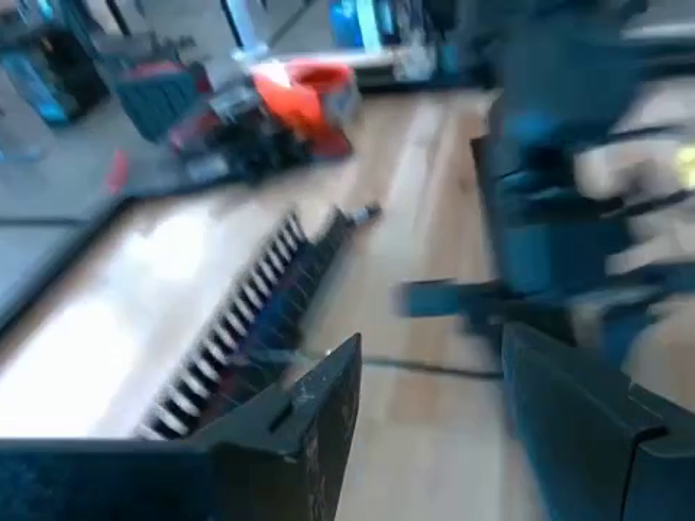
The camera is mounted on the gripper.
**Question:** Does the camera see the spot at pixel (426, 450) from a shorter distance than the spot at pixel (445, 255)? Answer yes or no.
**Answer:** yes

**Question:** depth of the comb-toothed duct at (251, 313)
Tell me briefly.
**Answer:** About 0.4 m.

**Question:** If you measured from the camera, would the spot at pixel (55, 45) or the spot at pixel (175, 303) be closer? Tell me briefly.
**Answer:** The spot at pixel (175, 303) is in front.

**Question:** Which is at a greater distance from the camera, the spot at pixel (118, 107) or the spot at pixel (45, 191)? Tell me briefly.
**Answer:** The more distant is the spot at pixel (118, 107).

